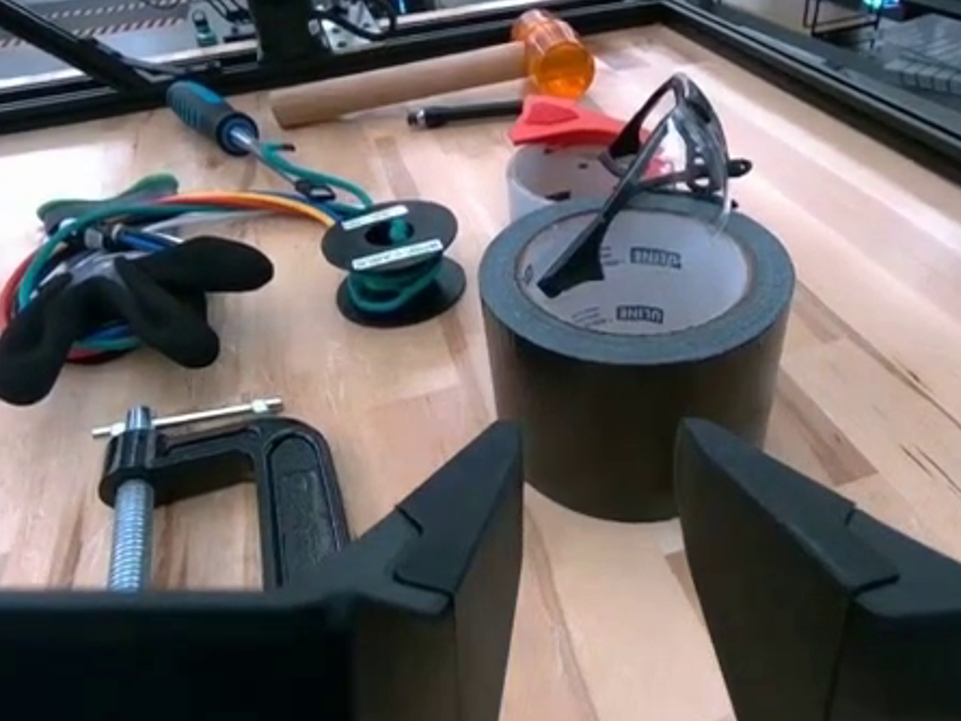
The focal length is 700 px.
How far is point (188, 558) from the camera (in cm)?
24.5
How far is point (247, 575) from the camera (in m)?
0.237
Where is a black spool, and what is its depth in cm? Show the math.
Pixel: (387, 245)
Endpoints: (382, 206), (411, 324)
Size in the image = √((411 - 382)² + (324 - 206)²) = 122 px
Real size ≈ 6.5 cm
Depth = focal length × real size / size in the image = 700 × 6.5 / 122 = 37.3 cm
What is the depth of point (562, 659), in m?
0.208
